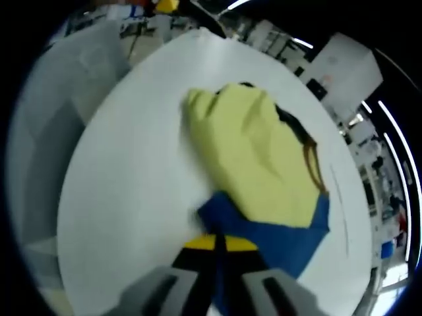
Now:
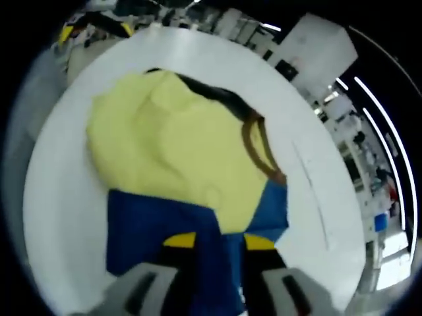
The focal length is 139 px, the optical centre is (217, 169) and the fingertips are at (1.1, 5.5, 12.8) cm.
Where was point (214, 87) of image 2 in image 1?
[283, 110]
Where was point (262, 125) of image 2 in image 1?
[315, 149]
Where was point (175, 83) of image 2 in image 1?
[269, 102]
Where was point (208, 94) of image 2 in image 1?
[280, 115]
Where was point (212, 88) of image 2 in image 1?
[282, 110]
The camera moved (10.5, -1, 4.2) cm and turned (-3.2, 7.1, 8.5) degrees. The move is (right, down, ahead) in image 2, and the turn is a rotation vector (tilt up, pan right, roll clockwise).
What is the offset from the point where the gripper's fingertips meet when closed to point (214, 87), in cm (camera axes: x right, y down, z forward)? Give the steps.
Match in image 1: (283, 110)
Lens distortion: too large to triangulate
Depth by eye ≈ 25.0 cm
Right of the camera ≈ -0.5 cm
Down from the camera ≈ -16.9 cm
From the fingertips = (right, down, depth) - fingertips = (-0.5, -16.9, 25.0) - (1.1, 5.5, 12.8) = (-1.6, -22.4, 12.2) cm
Between the fingers? no
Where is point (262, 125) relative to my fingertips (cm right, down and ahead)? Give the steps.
Match in image 1: (315, 149)
Lens distortion: too large to triangulate
Depth by eye ≈ 26.2 cm
Right of the camera ≈ 9.2 cm
Down from the camera ≈ -9.0 cm
From the fingertips = (right, down, depth) - fingertips = (9.2, -9.0, 26.2) - (1.1, 5.5, 12.8) = (8.1, -14.5, 13.4) cm
Between the fingers? no
